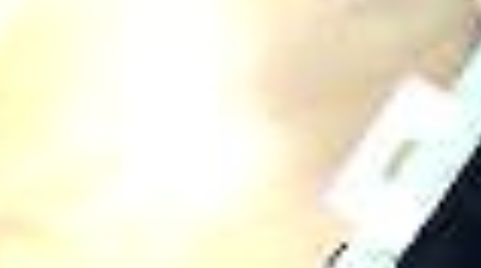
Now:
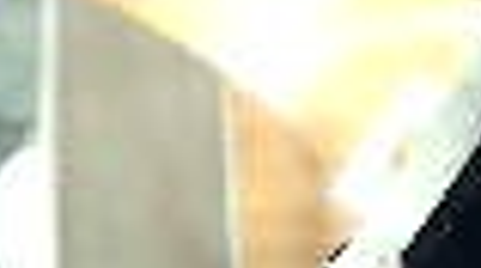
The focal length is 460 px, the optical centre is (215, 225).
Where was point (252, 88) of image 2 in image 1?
out of view
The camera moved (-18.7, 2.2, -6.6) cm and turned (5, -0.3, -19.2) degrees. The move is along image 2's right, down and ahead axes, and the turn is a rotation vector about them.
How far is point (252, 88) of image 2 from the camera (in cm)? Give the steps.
In image 1: out of view, so can't triangulate
Depth: about 31.5 cm
